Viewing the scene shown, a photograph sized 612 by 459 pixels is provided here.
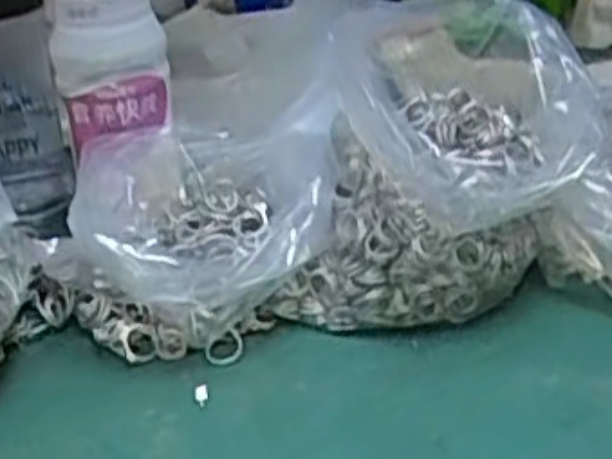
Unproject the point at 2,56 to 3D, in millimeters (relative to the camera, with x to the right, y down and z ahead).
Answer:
(-219, -124, 770)

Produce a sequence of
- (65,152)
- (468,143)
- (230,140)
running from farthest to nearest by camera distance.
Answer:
(65,152), (230,140), (468,143)

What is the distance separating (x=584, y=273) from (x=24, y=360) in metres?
0.319

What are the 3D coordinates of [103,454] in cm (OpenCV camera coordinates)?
(-9.8, 10.9, 51.7)

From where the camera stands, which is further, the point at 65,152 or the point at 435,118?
the point at 65,152

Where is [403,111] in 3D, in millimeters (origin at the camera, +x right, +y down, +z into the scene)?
(53, -64, 587)

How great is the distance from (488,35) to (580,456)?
0.838ft

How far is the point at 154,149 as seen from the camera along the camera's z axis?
2.087 ft

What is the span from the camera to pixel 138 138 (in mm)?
639

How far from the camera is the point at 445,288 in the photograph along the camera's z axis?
564 millimetres

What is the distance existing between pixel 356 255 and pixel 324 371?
0.064 metres

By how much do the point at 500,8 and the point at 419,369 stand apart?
0.208m

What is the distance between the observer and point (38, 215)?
0.724m

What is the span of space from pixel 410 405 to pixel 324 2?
0.481 metres

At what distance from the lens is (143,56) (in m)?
0.645

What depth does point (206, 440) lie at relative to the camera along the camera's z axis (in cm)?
52.2

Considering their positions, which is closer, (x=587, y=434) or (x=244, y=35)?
(x=587, y=434)

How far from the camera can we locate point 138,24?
2.094ft

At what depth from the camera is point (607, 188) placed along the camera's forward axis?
591mm

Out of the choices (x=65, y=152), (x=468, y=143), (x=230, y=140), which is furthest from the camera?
(x=65, y=152)

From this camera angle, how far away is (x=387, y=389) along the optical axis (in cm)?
55.8

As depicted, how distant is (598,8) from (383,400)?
121.3 cm
